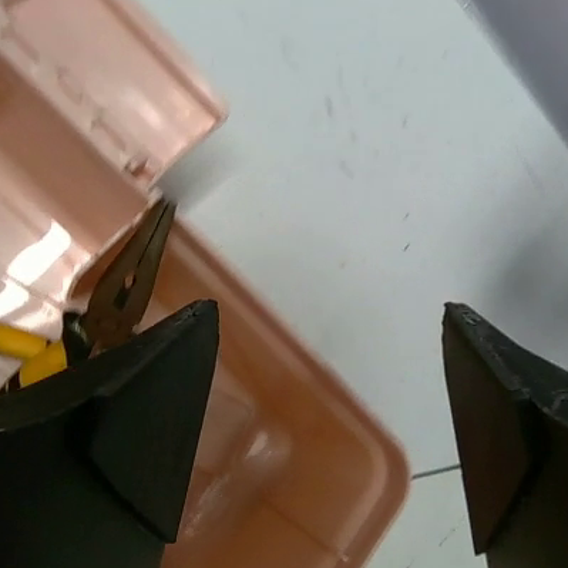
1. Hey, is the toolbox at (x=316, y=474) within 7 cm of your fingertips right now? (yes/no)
no
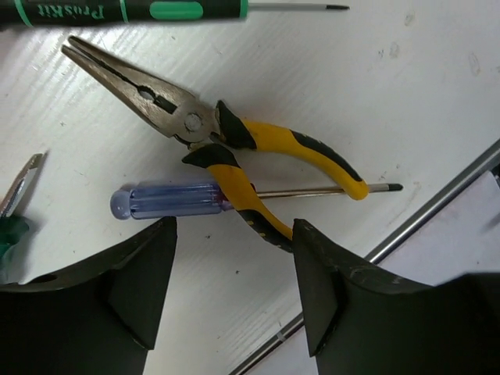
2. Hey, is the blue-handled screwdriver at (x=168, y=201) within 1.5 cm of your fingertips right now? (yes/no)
no
